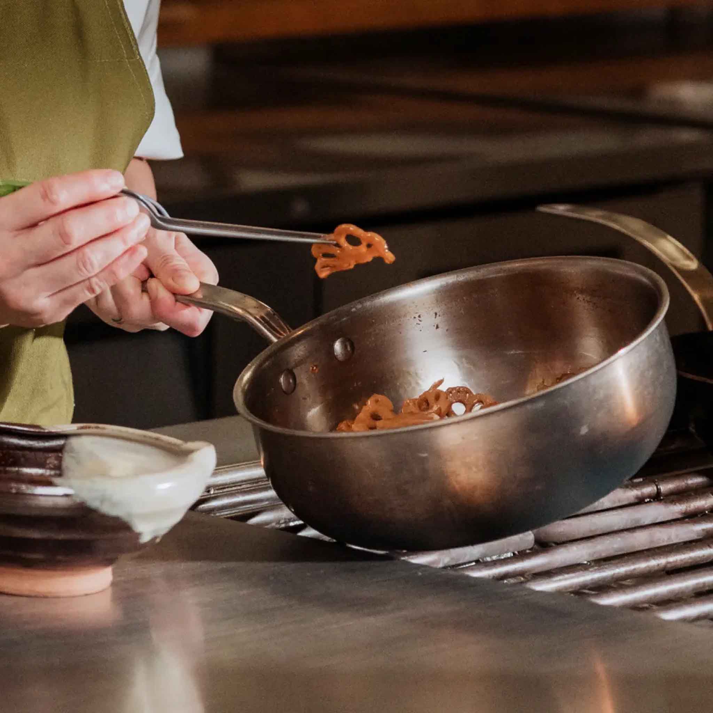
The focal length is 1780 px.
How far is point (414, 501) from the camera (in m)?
0.871
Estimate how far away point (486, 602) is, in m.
0.858
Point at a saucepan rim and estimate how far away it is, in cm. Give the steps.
Location: (436, 280)
Endpoints: (233, 398), (664, 287)
Size in the image = √((664 - 233)² + (398 - 287)²) = 445 px
Real size ≈ 24.0 cm
Depth = focal length · real size / size in the image = 1780 · 24.0 / 445 = 96.0 cm
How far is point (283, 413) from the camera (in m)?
1.002
